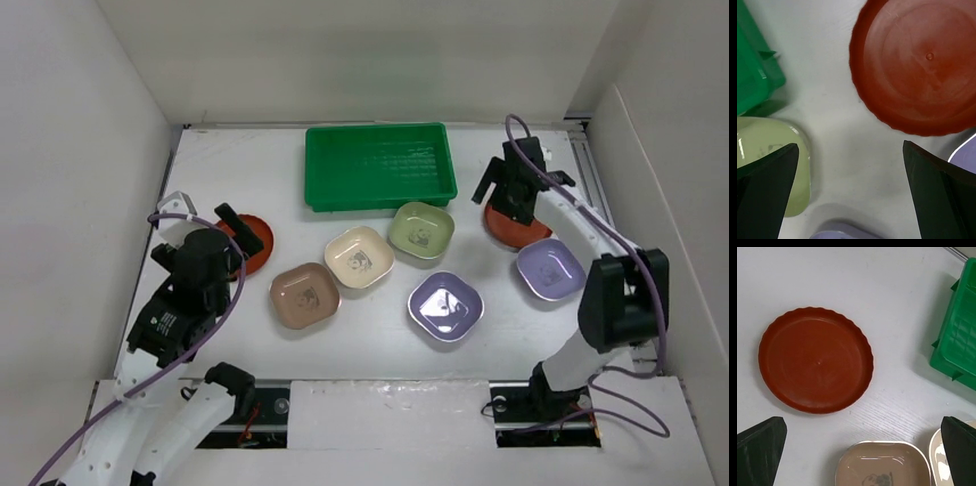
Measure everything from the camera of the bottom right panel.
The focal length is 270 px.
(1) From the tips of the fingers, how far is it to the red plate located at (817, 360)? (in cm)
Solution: 28.3 cm
